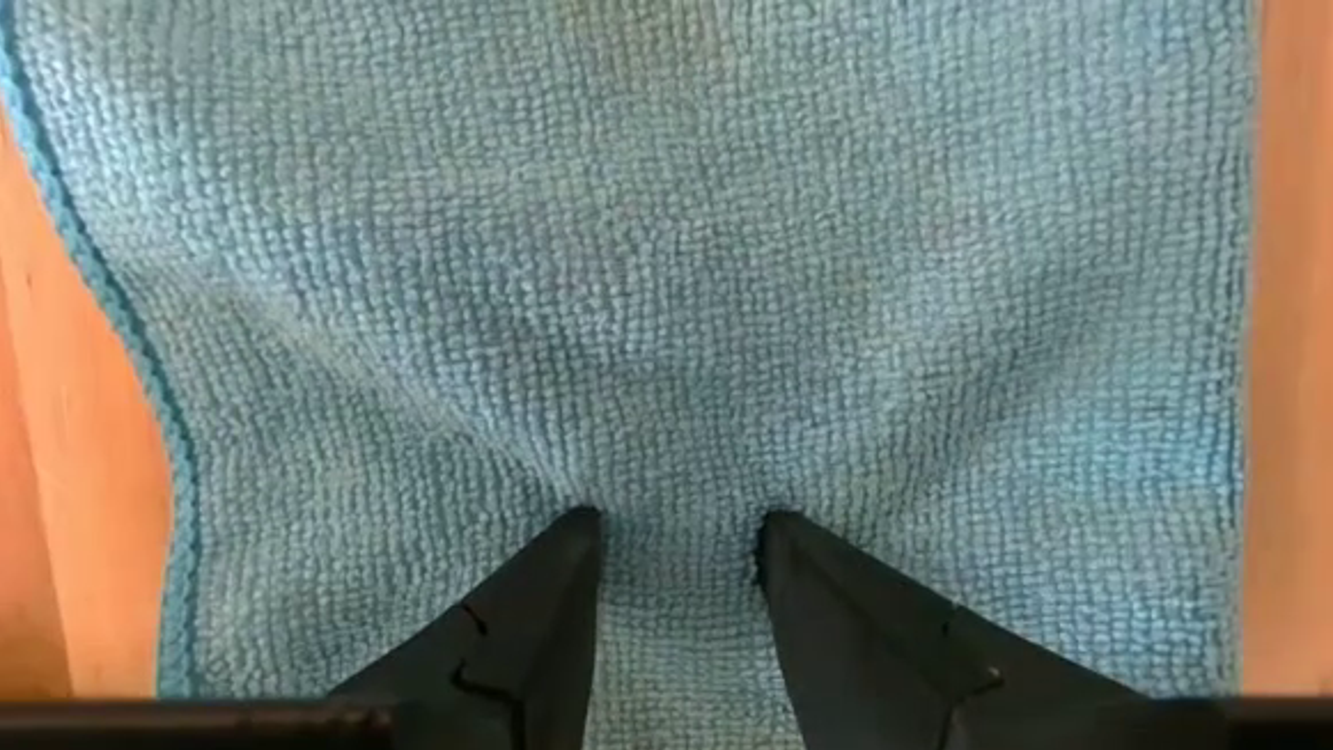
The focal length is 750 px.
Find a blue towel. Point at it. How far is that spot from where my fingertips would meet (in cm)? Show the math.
Where the fingertips would meet: at (694, 549), depth ≈ 11.0 cm
Blue towel: at (671, 491), depth ≈ 10.5 cm
Ahead = object depth - fingertip depth = 10.5 - 11.0 = -0.5 cm
Right of the fingertips ≈ -0.4 cm
Down from the fingertips ≈ -0.9 cm
Total distance = √(ahead² + right² + down²) = √((-0.5)² + (-0.4)² + (-0.9)²) = 1.1 cm
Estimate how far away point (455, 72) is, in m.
0.09
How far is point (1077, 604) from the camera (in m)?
0.10
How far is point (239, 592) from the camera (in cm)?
10.6
